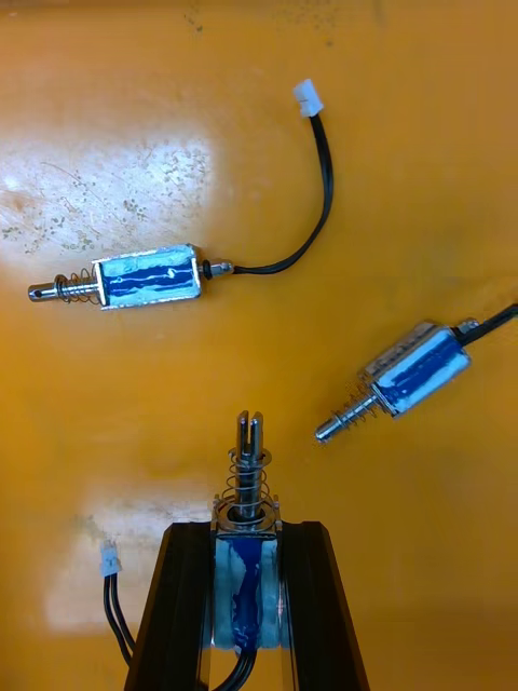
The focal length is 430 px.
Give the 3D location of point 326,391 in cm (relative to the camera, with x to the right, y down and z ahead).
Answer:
(2.6, 1.9, 14.5)

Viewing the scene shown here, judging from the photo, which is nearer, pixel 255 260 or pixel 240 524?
pixel 240 524

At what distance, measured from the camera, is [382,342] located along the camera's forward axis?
0.142 meters

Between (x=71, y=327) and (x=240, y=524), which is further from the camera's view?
(x=71, y=327)

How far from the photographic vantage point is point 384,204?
133mm

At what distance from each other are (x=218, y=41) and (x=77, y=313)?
0.093 meters

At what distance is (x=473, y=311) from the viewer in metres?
0.140

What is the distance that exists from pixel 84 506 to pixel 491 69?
195 mm

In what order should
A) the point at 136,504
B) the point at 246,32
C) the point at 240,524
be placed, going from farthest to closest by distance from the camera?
the point at 136,504
the point at 246,32
the point at 240,524

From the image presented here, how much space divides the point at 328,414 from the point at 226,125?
99 millimetres

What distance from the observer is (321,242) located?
0.135 metres

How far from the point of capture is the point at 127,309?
13.8 cm

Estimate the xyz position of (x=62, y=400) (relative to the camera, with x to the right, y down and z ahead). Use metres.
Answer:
(-0.064, 0.022, 0.144)

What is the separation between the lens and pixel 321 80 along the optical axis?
126mm

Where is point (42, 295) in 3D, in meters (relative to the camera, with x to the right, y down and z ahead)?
(-0.063, -0.012, 0.129)

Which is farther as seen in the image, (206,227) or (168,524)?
(168,524)

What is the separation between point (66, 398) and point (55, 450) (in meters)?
0.020

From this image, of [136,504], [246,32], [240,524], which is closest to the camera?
[240,524]

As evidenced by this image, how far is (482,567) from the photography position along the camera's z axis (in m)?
0.160

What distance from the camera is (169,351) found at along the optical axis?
0.141 metres

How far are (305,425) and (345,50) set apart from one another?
118 millimetres

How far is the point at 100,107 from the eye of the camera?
0.415 ft

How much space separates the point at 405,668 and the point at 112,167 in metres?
0.217
